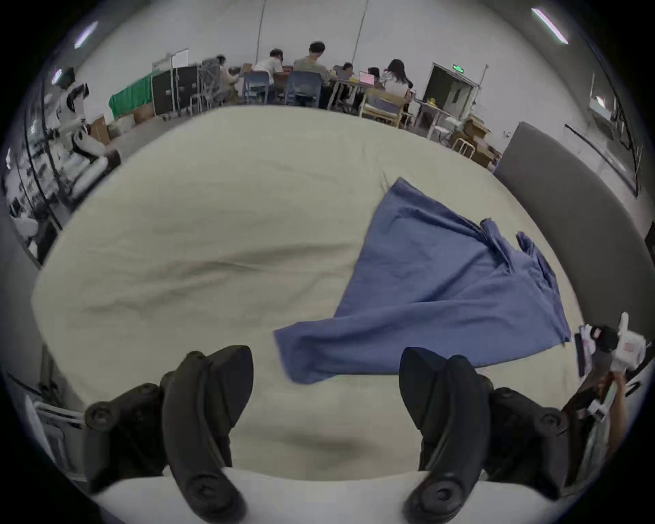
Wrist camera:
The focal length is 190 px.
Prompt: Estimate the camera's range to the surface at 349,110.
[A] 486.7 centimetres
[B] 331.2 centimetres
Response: B

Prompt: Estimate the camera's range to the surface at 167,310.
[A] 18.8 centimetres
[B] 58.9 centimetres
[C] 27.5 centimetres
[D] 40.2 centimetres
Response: A

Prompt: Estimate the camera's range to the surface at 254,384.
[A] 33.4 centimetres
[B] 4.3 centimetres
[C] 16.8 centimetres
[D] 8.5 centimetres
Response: C

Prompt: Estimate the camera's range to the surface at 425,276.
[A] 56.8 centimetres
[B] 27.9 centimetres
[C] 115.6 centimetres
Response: B

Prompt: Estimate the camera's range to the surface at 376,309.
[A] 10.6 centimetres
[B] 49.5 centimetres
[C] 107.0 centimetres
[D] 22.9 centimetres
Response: D

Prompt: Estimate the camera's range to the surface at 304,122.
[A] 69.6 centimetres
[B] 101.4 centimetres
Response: A

